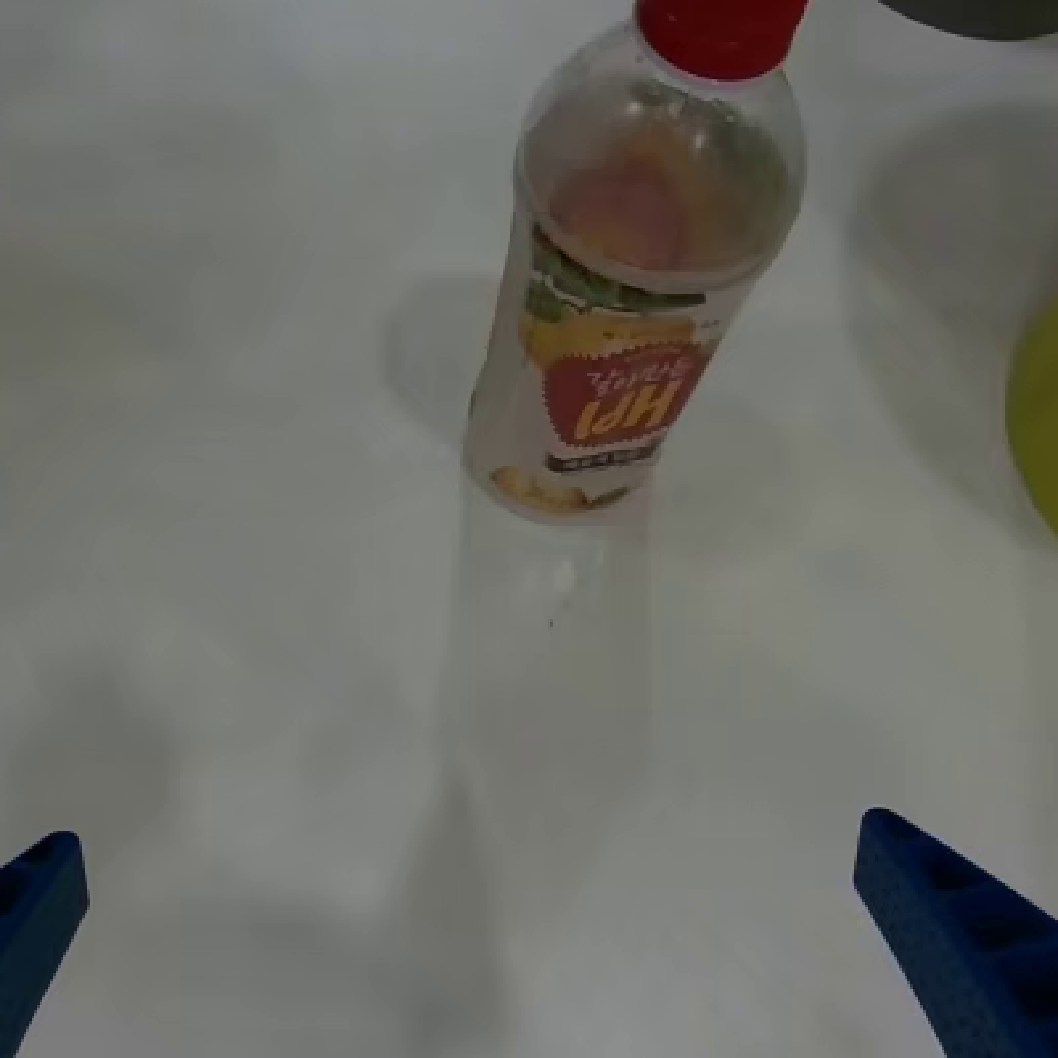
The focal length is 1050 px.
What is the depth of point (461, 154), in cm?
42.1
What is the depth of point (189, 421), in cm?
36.5
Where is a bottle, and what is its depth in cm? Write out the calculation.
Location: (654, 183)
Opposite edges: (517, 169), (792, 219)
Apparent size = √((792 - 517)² + (219 - 169)²) = 280 px
True size ≈ 6.3 cm
Distance from the camera = focal length · true size / apparent size = 1050 · 6.3 / 280 = 23.6 cm
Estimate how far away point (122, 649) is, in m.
0.333
